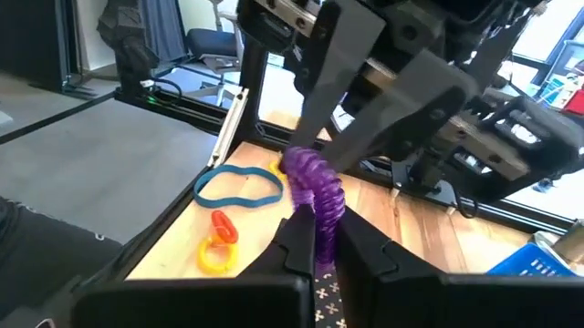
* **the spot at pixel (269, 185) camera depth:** 489 mm
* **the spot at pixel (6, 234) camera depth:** 480 mm
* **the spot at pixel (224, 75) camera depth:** 2206 mm
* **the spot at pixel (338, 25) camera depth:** 134 mm
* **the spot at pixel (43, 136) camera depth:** 1709 mm
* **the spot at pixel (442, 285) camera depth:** 37 mm
